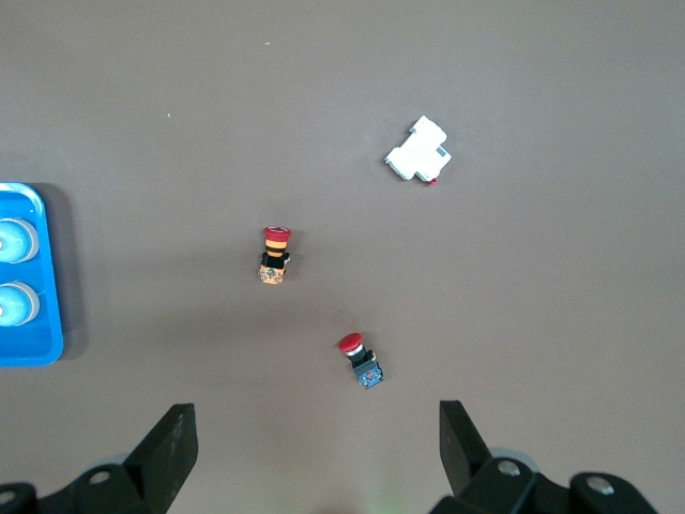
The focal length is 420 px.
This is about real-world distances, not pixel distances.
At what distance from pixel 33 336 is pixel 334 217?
1.595 feet

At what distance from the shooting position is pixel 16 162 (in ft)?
1.89

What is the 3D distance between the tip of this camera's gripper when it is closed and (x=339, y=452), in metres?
0.56

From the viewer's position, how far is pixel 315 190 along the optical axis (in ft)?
1.94

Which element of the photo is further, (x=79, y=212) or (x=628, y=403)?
(x=628, y=403)

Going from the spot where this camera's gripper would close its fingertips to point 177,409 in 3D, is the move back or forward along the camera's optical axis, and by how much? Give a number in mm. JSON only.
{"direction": "back", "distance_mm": 23}

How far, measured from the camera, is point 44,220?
1.834 feet

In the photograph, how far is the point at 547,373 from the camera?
648mm

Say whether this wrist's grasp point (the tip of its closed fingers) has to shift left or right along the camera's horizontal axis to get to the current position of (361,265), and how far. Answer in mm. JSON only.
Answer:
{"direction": "right", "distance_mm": 35}

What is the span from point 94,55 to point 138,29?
0.07 metres

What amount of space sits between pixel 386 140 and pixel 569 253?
32.0 centimetres

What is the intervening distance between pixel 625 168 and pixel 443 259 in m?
0.29

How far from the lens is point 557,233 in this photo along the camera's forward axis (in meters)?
0.61

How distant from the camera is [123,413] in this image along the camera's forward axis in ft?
2.12

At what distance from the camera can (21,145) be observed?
22.51 inches

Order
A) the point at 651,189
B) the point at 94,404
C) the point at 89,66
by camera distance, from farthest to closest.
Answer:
the point at 94,404 → the point at 651,189 → the point at 89,66

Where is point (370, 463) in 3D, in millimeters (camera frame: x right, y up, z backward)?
(42, -332, -670)

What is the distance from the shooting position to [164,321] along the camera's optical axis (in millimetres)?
620

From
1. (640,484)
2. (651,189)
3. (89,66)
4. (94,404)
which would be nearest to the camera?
(89,66)

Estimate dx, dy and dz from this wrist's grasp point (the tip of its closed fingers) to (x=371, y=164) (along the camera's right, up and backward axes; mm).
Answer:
(49, 193, -423)

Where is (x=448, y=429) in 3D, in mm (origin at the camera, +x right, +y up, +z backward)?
(33, -55, -133)

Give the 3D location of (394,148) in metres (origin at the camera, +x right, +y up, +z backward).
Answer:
(0.070, 0.156, -0.584)

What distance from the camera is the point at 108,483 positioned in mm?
101

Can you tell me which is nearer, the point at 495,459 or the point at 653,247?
the point at 495,459

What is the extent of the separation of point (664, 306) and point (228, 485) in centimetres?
74.5

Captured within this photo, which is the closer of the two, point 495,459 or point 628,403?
point 495,459

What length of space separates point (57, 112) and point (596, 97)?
2.462 feet
